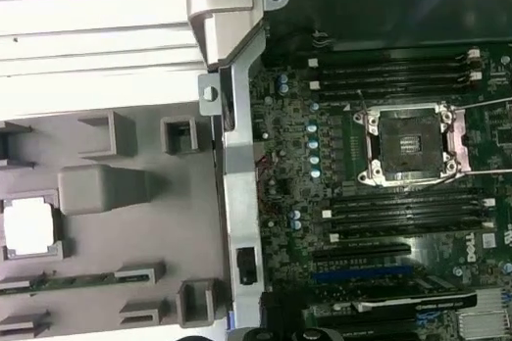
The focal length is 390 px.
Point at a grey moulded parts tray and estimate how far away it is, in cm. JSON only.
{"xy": [104, 197], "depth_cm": 23.0}
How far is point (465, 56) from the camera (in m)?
0.354
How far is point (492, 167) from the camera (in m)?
0.364
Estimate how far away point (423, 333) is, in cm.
35.6
